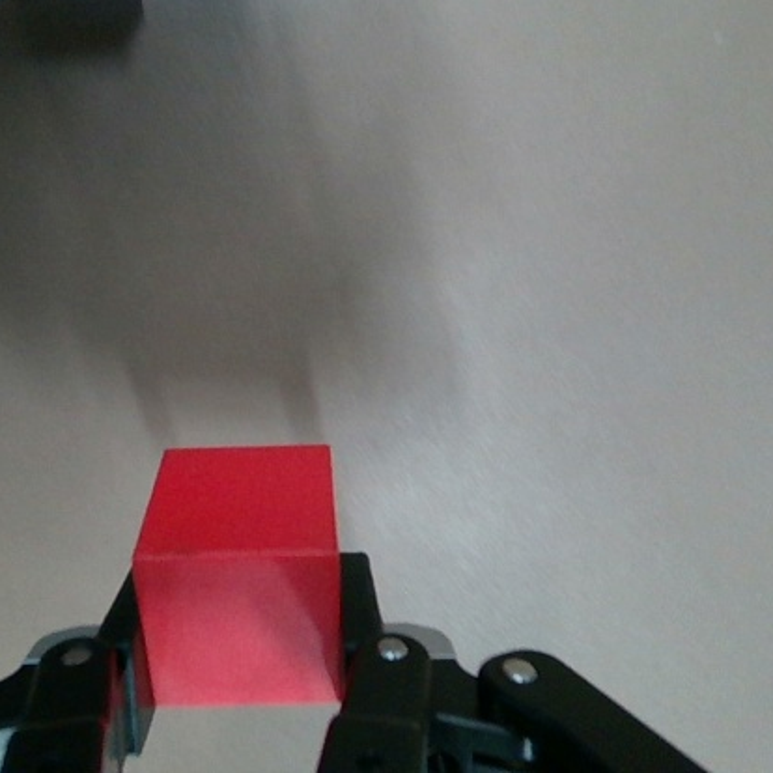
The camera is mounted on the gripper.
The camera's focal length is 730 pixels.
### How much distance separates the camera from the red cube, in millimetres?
126 mm.

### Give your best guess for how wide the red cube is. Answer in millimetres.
36 mm.

